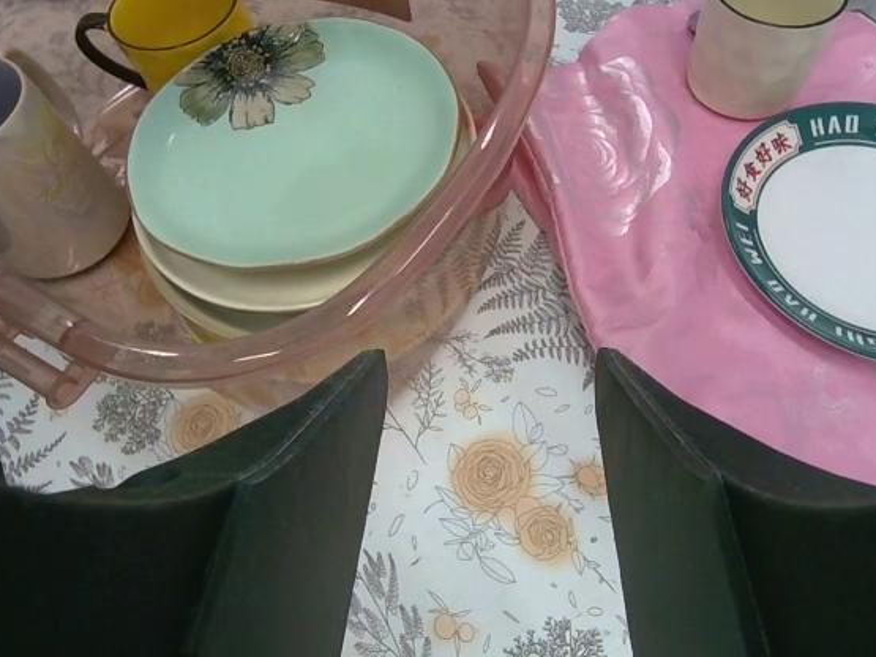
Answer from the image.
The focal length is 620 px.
Input: In the camera view, which side of the yellow mug at (180, 10), right or left, faces away from the gripper?
A: left
B: right
Output: A
Input: If the yellow mug at (180, 10) were shoved to the left across the picture, would it head toward the middle or the edge?
A: the edge
B: the middle
Output: A
Input: If the pink cloth at (617, 171) had to be moved to sit on the centre marker, should it go left or right?
A: right
B: left
Output: B
Input: Does the part of the pink cloth at (617, 171) lie within pixel columns 0 to width / 2?
A: no
B: yes
Output: A
